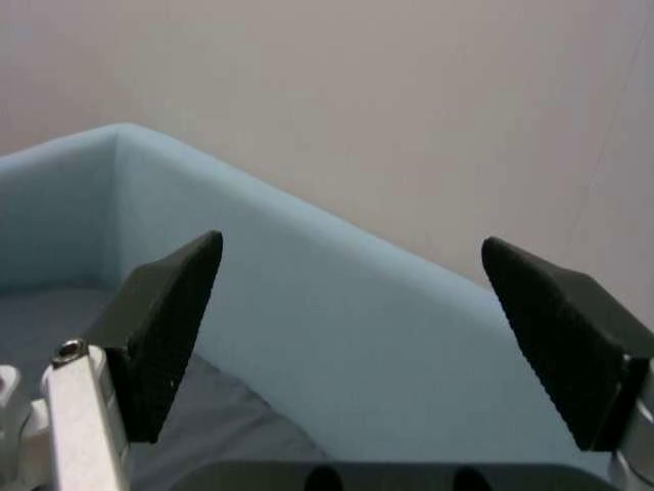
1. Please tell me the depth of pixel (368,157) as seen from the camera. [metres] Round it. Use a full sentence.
Pixel (368,157) appears at a camera distance of 0.45 m.
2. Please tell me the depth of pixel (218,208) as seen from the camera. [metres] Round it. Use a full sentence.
Pixel (218,208) appears at a camera distance of 0.42 m.
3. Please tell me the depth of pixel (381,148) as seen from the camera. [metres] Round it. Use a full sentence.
Pixel (381,148) appears at a camera distance of 0.44 m.
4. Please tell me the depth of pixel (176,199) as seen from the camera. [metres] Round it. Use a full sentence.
Pixel (176,199) appears at a camera distance of 0.44 m.
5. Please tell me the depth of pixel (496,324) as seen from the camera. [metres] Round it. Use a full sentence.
Pixel (496,324) appears at a camera distance of 0.31 m.
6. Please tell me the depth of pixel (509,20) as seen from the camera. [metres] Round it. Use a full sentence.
Pixel (509,20) appears at a camera distance of 0.38 m.
